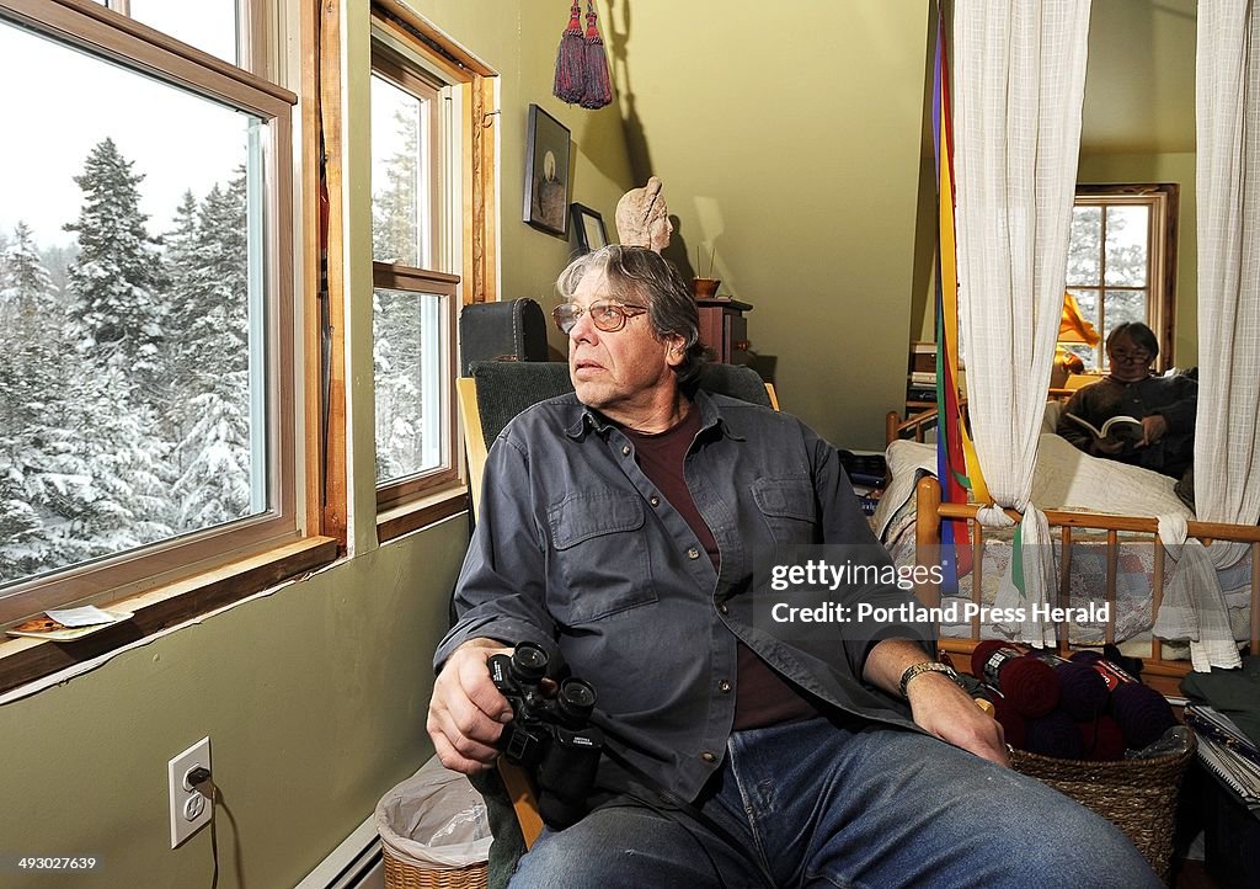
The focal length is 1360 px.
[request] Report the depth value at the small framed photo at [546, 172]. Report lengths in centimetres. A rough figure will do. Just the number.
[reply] 293
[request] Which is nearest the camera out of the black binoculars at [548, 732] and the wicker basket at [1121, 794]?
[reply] black binoculars
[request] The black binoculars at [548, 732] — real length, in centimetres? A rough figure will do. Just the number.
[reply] 23
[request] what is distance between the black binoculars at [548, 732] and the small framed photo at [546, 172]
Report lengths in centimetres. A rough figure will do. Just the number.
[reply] 158
